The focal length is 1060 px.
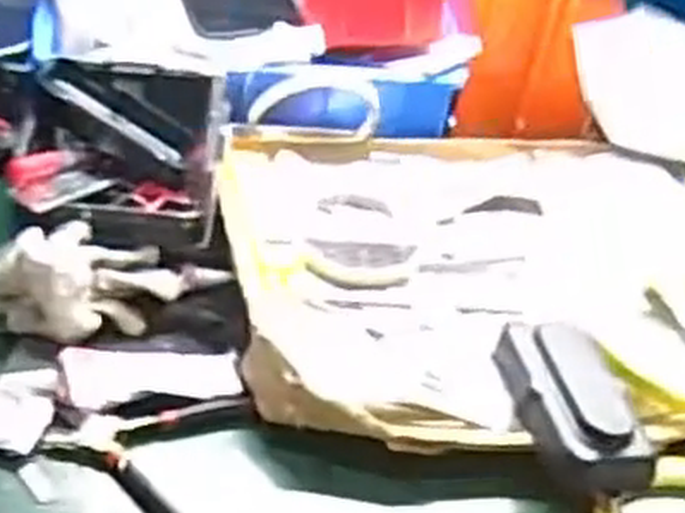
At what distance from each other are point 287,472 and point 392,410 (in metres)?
0.063

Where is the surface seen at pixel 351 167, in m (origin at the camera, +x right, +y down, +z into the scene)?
(0.002, -0.059, 0.724)

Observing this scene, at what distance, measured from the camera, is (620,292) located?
0.666 m

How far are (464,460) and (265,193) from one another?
21.1cm

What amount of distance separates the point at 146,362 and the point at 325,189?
192 mm

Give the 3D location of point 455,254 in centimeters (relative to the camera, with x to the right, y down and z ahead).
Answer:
(6.4, -0.1, 67.8)

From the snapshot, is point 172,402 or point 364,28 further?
point 364,28

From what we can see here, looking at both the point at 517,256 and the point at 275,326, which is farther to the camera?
the point at 517,256

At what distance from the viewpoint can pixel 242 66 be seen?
0.697 meters

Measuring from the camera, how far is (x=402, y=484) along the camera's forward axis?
1.843 ft

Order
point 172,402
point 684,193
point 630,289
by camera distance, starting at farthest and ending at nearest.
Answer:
point 684,193
point 630,289
point 172,402

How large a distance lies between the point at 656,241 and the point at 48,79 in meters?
0.384

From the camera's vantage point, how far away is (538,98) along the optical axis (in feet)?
2.602

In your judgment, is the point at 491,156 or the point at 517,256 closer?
the point at 517,256

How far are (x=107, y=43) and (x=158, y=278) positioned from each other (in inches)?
7.30

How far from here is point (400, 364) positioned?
58.6cm

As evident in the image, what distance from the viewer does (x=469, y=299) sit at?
652 millimetres

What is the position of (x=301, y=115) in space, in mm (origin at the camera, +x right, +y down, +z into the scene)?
(-31, -95, 725)

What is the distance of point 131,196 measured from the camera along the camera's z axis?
0.636 m

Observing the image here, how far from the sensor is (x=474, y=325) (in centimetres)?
63.5

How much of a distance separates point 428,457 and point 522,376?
0.223 ft

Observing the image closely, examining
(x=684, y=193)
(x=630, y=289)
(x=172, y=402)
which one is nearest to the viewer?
(x=172, y=402)

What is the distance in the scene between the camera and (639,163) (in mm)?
769
